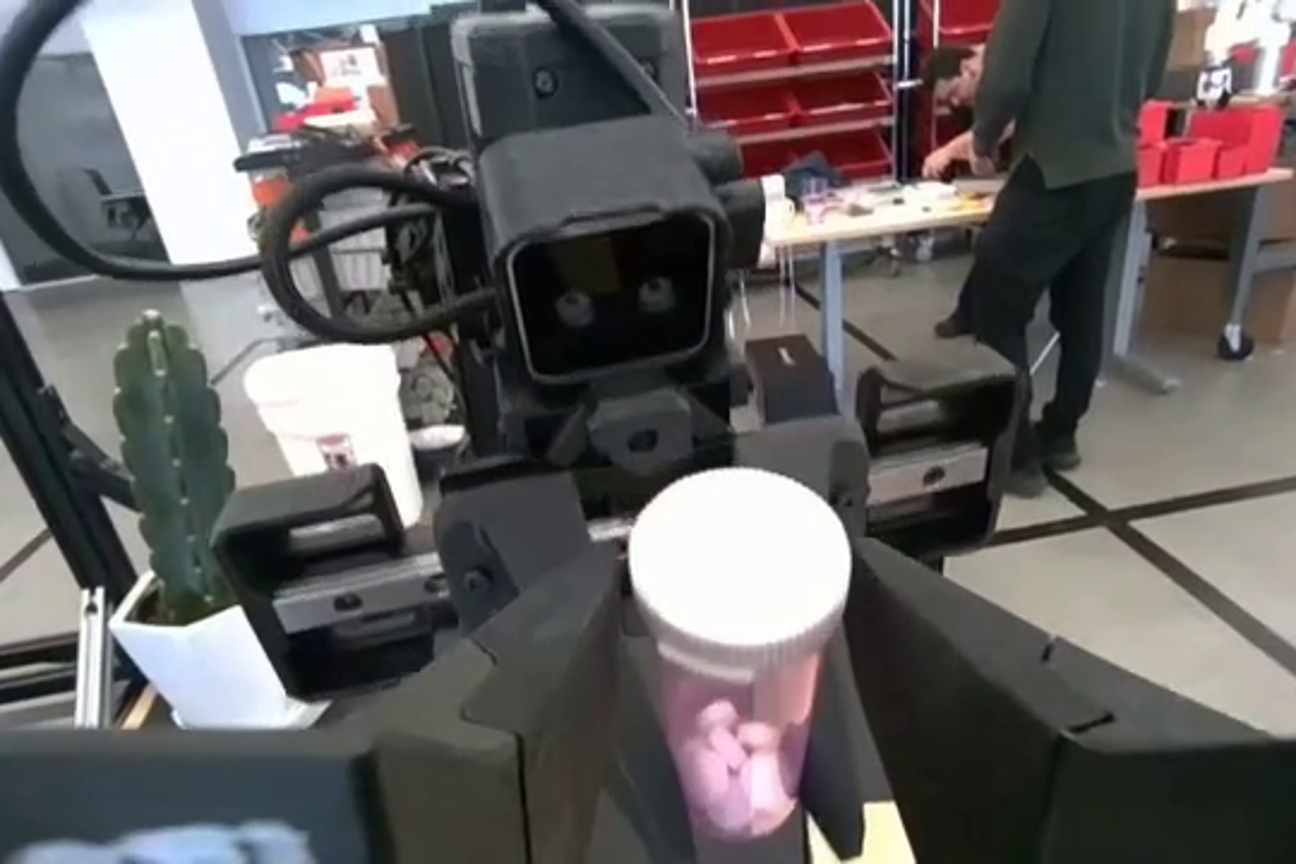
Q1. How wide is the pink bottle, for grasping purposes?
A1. 0.9 inches

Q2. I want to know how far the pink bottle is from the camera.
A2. 3.8 inches

